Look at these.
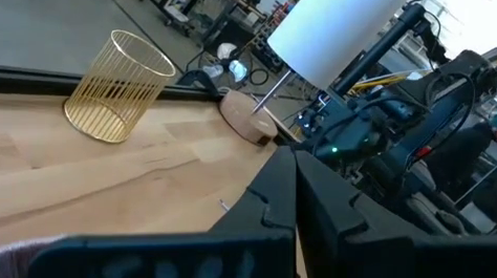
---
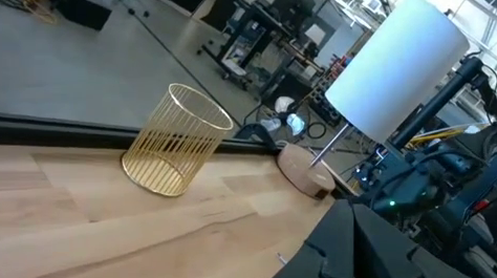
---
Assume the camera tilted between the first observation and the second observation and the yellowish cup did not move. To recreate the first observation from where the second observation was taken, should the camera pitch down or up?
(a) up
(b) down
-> (b)
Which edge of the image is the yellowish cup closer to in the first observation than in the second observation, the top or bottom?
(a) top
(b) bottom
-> (a)
